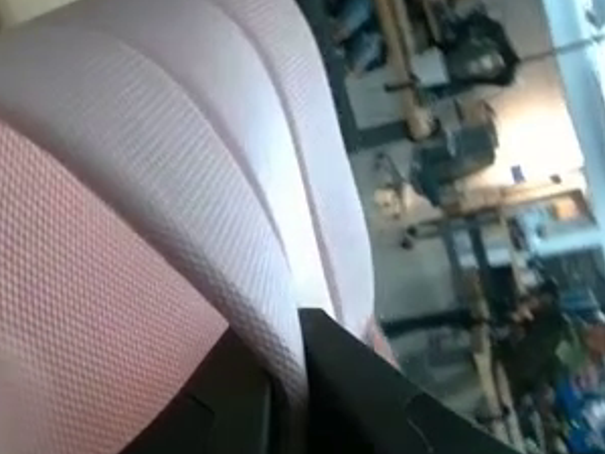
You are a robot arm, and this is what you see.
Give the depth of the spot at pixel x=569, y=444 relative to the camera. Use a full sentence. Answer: The spot at pixel x=569, y=444 sits 3.644 m from the camera.
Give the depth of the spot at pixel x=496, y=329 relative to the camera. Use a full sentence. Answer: The spot at pixel x=496, y=329 sits 3.592 m from the camera.
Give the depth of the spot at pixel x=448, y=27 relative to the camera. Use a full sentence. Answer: The spot at pixel x=448, y=27 sits 3.043 m from the camera.
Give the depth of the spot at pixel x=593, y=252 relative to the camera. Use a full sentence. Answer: The spot at pixel x=593, y=252 sits 4.184 m from the camera.
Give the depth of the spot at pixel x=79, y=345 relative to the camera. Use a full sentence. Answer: The spot at pixel x=79, y=345 sits 0.131 m from the camera.
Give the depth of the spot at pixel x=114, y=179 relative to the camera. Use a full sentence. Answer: The spot at pixel x=114, y=179 sits 0.086 m from the camera.
